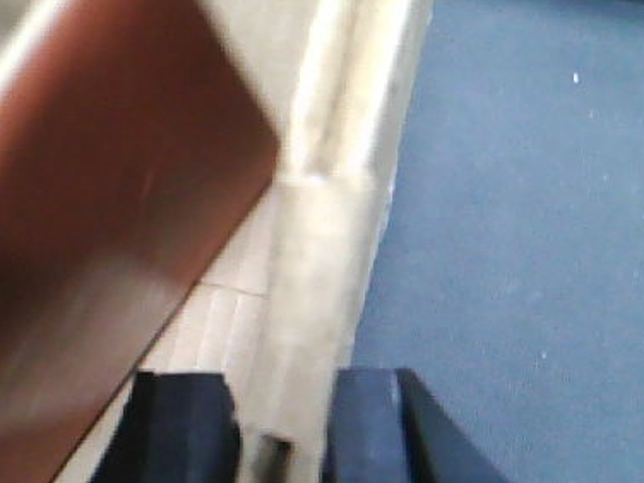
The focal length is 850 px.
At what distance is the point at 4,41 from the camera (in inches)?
10.59

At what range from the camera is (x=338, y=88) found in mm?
105

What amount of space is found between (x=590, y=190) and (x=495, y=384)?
0.193 metres

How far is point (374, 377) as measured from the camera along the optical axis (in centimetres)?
10.7

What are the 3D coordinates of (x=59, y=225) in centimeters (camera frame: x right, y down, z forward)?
(-4.6, -0.3, 14.4)

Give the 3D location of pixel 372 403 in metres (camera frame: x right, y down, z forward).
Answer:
(0.006, 0.019, 0.102)

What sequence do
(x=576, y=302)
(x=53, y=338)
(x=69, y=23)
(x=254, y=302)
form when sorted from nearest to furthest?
1. (x=69, y=23)
2. (x=53, y=338)
3. (x=254, y=302)
4. (x=576, y=302)

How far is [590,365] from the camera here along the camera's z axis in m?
0.570

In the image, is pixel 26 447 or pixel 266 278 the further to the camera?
pixel 266 278

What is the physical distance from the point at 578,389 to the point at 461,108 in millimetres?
261

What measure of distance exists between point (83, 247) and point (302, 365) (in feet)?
0.238

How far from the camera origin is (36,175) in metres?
0.128

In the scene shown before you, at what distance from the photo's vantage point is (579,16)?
795 mm

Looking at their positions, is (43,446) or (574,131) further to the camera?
(574,131)

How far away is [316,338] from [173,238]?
4.33 inches

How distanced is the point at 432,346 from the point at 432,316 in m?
0.024

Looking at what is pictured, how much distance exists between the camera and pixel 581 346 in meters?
0.578

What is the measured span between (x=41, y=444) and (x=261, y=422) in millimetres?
123

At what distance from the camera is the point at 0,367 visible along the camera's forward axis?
159mm

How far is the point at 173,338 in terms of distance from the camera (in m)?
0.244

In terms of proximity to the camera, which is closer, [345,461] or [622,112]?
[345,461]

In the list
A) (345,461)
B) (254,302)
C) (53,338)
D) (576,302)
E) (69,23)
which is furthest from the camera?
(576,302)

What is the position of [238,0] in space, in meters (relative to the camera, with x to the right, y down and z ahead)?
(-0.028, -0.082, 0.281)
